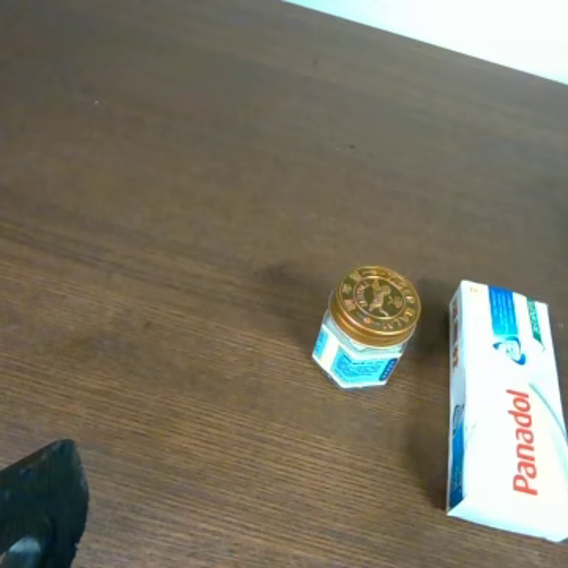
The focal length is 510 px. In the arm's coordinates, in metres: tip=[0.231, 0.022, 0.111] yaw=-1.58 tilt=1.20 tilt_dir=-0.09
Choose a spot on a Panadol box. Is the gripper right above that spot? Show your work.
Panadol box: at (510, 455)
Going straight down, the gripper lands: below the image
Gap right in the image ≈ 0.097 m
Gap up in the image ≈ 0.052 m
Image right, in the arm's axes = (cos(yaw), sin(yaw)) = (cos(-1.58), sin(-1.58)) = (-0.009, -1.000)
Image up, in the arm's axes = (-sin(yaw), cos(yaw)) = (1.000, -0.009)
Move = gap right · image right + gap up · image up = 0.097 · (-0.009, -1.000) + 0.052 · (1.000, -0.009) = (0.051, -0.097) m
Goal = tip + move = (0.231, 0.022) + (0.051, -0.097) = (0.282, -0.075) m
Distance to move = √(0.051² + (-0.097)²) = 0.110 m
Lined up (within 0.02 m)? 0.110 ≥ 0.02, so no
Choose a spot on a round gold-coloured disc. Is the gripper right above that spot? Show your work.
Round gold-coloured disc: at (376, 300)
Going straight down, the gripper lands: below the image
Gap right in the image ≈ 0.033 m
Gap up in the image ≈ 0.105 m
Image right, in the arm's axes = (cos(yaw), sin(yaw)) = (cos(-1.58), sin(-1.58)) = (-0.009, -1.000)
Image up, in the arm's axes = (-sin(yaw), cos(yaw)) = (1.000, -0.009)
Move = gap right · image right + gap up · image up = 0.033 · (-0.009, -1.000) + 0.105 · (1.000, -0.009) = (0.105, -0.034) m
Goal = tip + move = (0.231, 0.022) + (0.105, -0.034) = (0.336, -0.012) m
Distance to move = √(0.105² + (-0.034)²) = 0.110 m
Lined up (within 0.02 m)? 0.110 ≥ 0.02, so no
